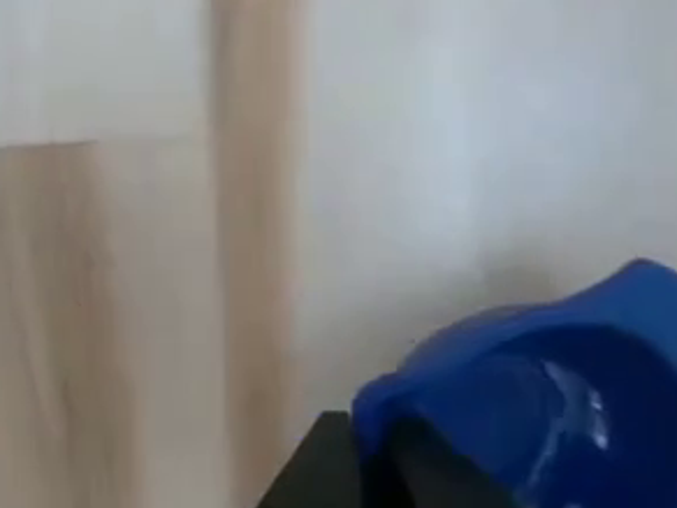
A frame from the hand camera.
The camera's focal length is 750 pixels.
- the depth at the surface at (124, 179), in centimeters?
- Close to 12.4cm.
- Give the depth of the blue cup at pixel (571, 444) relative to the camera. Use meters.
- The blue cup at pixel (571, 444) sits about 0.125m away.
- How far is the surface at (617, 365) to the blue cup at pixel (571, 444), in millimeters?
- Somewhere around 15mm.
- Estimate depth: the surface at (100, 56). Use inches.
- Close to 4.8in.
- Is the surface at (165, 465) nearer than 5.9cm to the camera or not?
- no
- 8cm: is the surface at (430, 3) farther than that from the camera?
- yes
